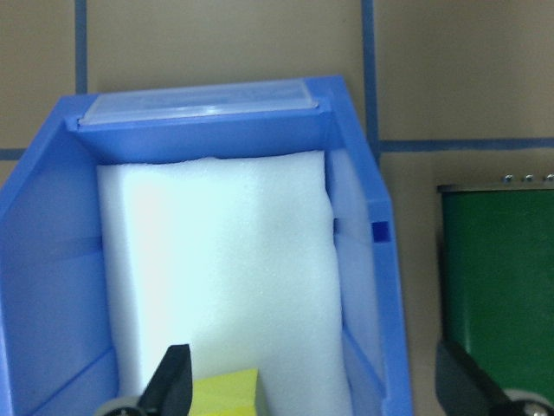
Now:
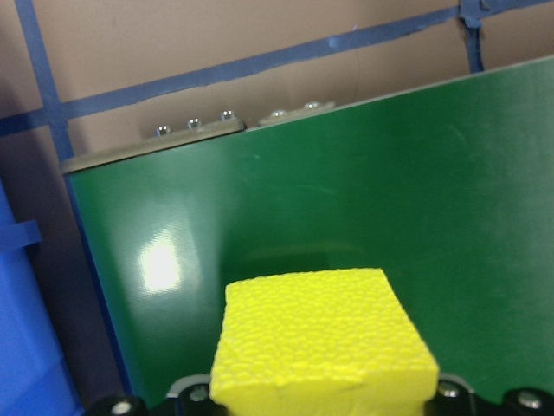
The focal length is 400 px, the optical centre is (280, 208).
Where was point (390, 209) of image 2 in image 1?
out of view
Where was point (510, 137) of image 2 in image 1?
out of view
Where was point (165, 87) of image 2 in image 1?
[454, 146]
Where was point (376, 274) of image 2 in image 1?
out of view
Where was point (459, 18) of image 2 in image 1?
out of view
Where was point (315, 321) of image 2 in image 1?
out of view
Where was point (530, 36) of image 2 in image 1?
out of view
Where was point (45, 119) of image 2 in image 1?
hidden
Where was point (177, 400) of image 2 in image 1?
on the gripper
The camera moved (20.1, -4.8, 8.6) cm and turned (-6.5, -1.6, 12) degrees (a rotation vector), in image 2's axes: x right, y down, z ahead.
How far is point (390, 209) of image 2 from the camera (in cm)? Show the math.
In image 1: out of view, so can't triangulate
Depth by eye ≈ 16.7 cm
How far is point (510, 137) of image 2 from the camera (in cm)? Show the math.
In image 1: out of view, so can't triangulate
Depth by eye ≈ 16.3 cm
